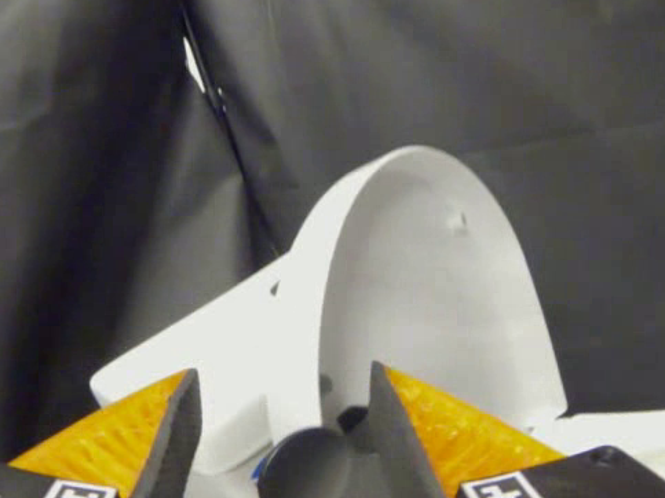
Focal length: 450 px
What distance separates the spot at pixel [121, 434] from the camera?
0.100 meters.
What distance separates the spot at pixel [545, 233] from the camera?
0.606 meters.
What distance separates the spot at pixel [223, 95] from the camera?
0.612 meters.
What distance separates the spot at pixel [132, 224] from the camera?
0.484 meters.
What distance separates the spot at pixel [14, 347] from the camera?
0.338 meters.
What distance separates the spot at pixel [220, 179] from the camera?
0.608 meters.
